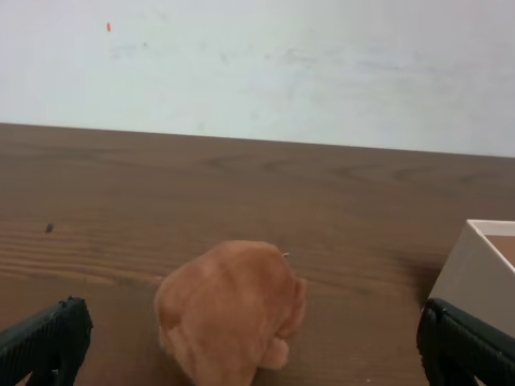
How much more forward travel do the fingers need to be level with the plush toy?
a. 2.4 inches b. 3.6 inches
b

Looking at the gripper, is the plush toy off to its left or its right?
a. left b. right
a

